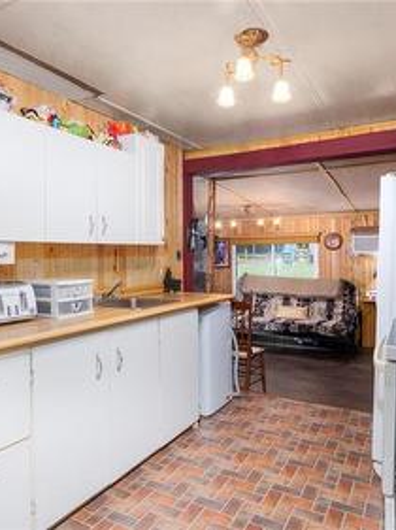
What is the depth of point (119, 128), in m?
2.99
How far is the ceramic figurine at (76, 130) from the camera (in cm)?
254.8
